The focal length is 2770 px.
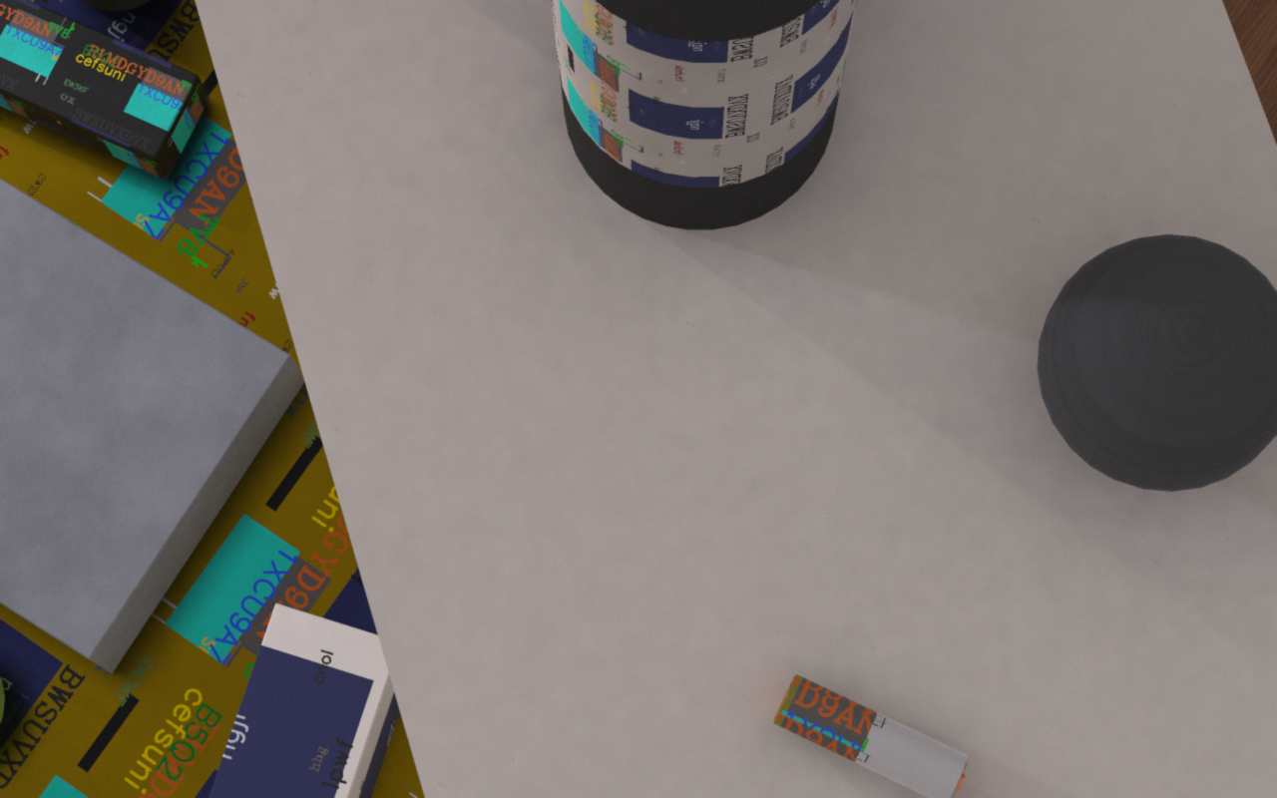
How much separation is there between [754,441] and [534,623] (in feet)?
0.254

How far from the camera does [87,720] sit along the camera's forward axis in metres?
1.359

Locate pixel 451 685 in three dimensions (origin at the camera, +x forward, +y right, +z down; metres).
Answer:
(0.735, -0.050, 0.076)

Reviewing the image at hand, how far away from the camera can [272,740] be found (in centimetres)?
127.6

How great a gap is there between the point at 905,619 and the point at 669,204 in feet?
0.419

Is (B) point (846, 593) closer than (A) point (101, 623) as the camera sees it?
Yes

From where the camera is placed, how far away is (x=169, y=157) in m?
1.406

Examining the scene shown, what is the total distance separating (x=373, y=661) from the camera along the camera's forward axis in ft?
4.212

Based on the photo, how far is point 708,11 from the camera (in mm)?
598

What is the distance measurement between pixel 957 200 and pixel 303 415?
26.83 inches

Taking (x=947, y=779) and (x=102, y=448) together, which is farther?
(x=102, y=448)

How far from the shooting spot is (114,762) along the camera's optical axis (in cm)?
135.4

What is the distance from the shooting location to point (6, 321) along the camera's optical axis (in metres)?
1.346

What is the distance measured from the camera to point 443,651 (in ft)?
2.420

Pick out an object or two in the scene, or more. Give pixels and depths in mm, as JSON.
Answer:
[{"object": "battery", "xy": [871, 739], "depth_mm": 717}]

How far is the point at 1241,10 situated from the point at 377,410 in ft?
5.514

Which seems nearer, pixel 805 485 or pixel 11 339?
pixel 805 485

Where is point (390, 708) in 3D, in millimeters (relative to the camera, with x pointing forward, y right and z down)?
(1321, -118, 148)
